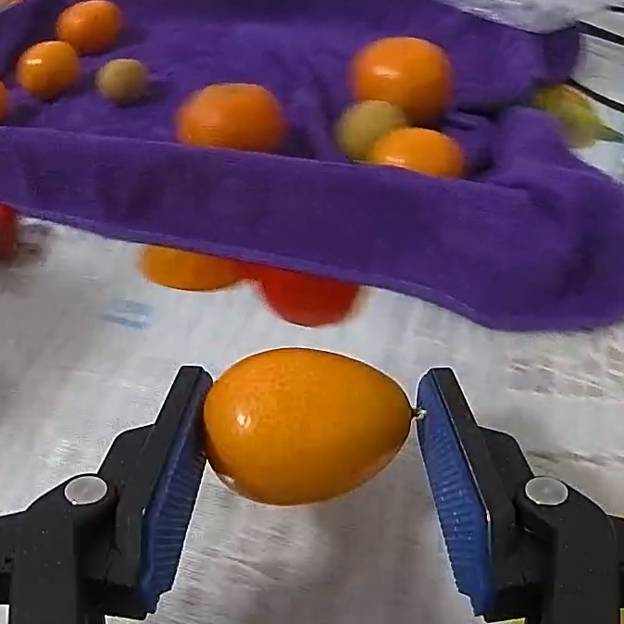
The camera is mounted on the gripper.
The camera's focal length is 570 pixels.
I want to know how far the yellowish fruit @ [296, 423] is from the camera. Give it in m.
~0.097 m
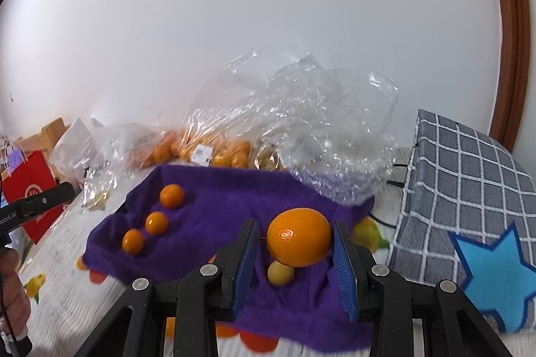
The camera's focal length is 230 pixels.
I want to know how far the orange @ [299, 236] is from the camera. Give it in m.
~0.098 m
